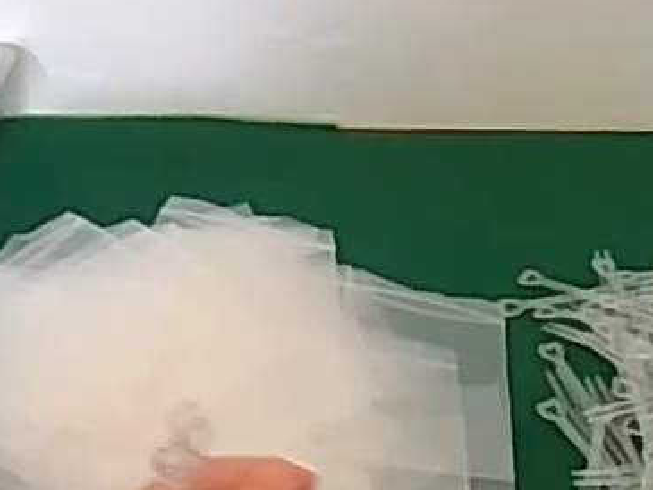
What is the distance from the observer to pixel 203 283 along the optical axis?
59.3 cm

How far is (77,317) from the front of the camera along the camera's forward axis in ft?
1.885

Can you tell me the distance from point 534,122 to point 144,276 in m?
0.276

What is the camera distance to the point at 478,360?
0.596m

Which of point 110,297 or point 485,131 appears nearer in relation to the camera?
point 110,297

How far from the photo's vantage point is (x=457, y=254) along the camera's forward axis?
26.11 inches

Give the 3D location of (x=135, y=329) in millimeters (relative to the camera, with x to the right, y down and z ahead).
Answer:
(-85, 38, 569)

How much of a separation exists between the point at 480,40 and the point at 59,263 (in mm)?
289

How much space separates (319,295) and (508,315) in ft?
0.318

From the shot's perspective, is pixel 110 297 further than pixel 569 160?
No

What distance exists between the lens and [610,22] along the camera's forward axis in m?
0.728

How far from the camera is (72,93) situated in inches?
30.34

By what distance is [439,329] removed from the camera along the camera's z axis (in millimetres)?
612

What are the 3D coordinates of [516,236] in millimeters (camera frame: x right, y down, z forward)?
(101, -4, 675)

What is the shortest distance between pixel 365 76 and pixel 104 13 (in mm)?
158

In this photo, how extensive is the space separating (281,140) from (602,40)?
0.644 ft

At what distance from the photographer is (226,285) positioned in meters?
0.593

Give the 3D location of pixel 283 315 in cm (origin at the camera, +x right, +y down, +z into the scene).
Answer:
(-1.9, 3.2, 58.4)

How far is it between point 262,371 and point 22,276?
0.126 meters

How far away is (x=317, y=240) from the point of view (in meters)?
0.633
